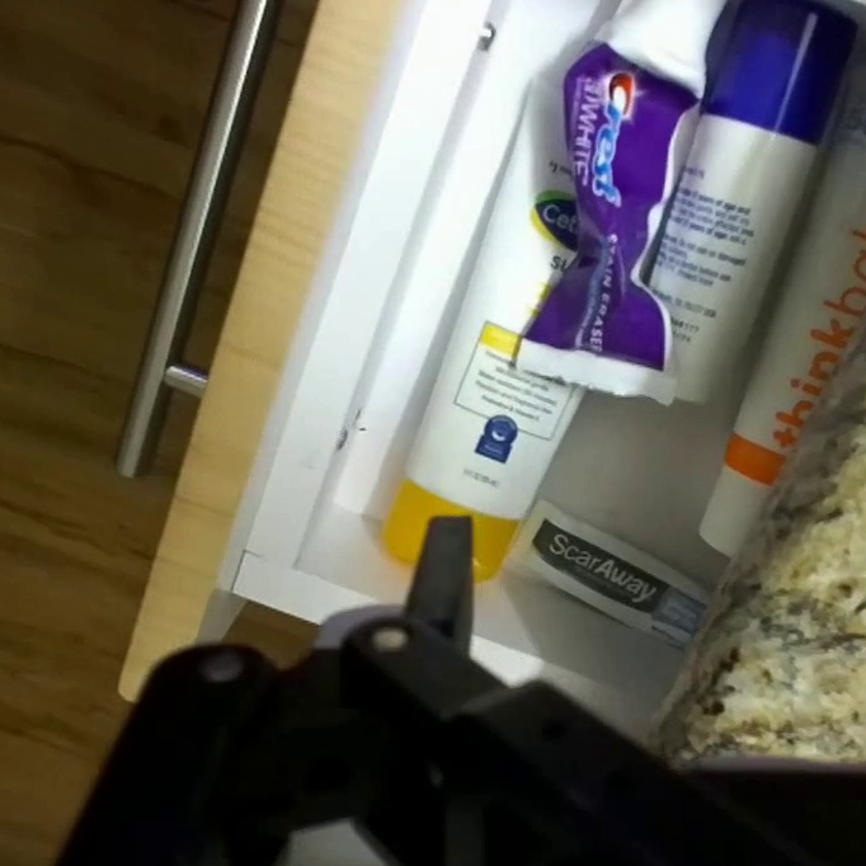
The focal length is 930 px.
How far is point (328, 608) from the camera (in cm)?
30.8
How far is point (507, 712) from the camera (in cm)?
9.3
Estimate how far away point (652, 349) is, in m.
0.278
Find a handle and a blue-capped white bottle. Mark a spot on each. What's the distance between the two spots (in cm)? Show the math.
Handle: pixel (210, 198), depth ≈ 28.4 cm
Blue-capped white bottle: pixel (773, 80), depth ≈ 25.8 cm
Offset in the image plane ≈ 16.8 cm
Depth offset = 28.4 − 25.8 = 2.6 cm
Straight-line distance = √(offset in the image plane² + depth offset²) = √(16.8² + 2.6²) = 17.0 cm
